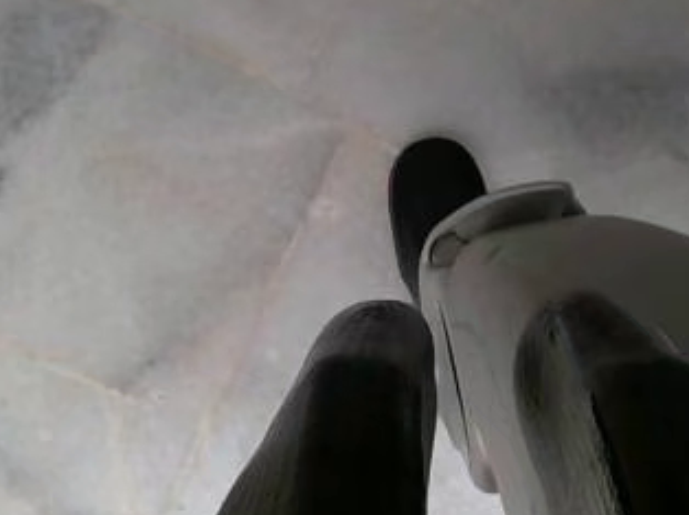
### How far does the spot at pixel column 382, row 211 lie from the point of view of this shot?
25.0 in.

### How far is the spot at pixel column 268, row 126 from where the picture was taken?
24.9 in.

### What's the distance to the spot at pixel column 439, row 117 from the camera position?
24.6 in.

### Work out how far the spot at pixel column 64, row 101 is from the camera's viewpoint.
25.1 in.

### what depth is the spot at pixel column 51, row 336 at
25.7 in.

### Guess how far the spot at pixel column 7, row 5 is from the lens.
24.9 in.

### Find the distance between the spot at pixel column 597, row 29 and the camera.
24.2 in.

